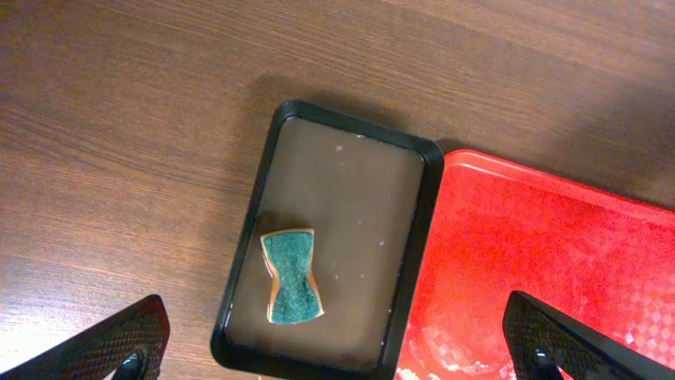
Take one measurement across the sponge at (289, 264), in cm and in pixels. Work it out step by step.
Physical size ≈ 9.3 cm
Edge pixels: (286, 230), (296, 322)
Size in the image = √((296 - 286)² + (322 - 230)²) = 93 px
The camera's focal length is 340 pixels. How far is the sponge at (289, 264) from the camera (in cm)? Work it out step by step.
Distance from the camera = focal length · physical size / size in the image = 340 · 9.3 / 93 = 34.0 cm
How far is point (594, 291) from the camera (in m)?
0.429
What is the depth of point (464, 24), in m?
0.431
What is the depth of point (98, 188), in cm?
35.0
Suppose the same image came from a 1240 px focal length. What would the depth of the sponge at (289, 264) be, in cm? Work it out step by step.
Distance from the camera = focal length · physical size / size in the image = 1240 · 9.3 / 93 = 124.0 cm
